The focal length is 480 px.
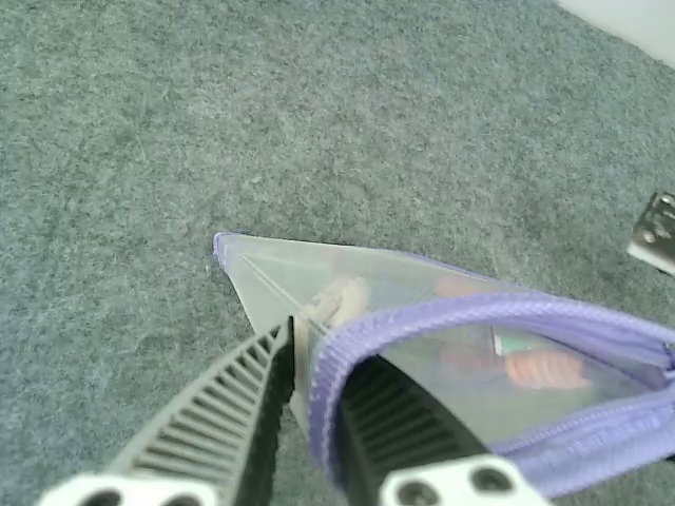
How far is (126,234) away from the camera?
0.243 meters

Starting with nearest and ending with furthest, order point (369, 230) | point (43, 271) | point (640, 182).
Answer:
point (43, 271)
point (369, 230)
point (640, 182)

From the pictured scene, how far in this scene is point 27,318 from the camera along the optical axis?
0.218m

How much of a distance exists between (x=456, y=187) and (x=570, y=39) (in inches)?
6.54

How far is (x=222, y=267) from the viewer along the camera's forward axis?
0.256 m

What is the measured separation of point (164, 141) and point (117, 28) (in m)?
0.066

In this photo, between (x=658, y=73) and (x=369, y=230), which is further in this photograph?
(x=658, y=73)

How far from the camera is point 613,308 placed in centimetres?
36.5

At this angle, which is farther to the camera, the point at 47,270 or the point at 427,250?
the point at 427,250

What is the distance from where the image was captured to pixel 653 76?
1.326ft

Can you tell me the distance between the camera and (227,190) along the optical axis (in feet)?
0.880

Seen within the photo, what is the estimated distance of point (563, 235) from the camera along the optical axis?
35.4 cm

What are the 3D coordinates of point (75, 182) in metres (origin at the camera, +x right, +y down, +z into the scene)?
(-0.126, -0.033, 0.240)

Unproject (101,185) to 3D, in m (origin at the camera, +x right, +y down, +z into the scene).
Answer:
(-0.115, -0.033, 0.245)

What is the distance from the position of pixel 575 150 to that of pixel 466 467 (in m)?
0.350

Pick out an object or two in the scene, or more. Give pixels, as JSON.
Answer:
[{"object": "pouch", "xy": [442, 337]}]

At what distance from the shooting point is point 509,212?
338 mm

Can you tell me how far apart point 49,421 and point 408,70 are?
28.6cm
